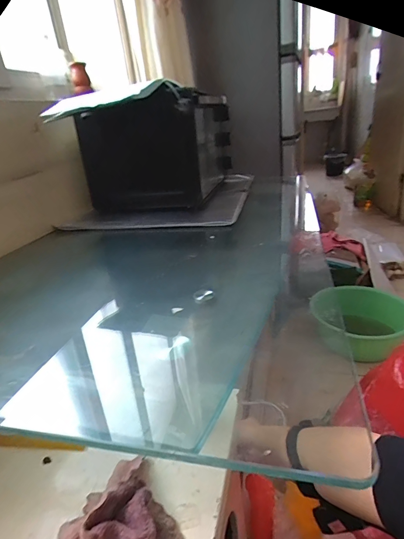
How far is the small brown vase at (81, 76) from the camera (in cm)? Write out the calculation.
Opposite edges: (74, 61), (84, 93)
Real span ≈ 10.4 cm
Span in the image = √((84 - 74)² + (93 - 61)²) = 34 px
Focal length ≈ 330 px
Distance = focal length · real span / span in the image = 330 · 10.4 / 34 = 100.9 cm
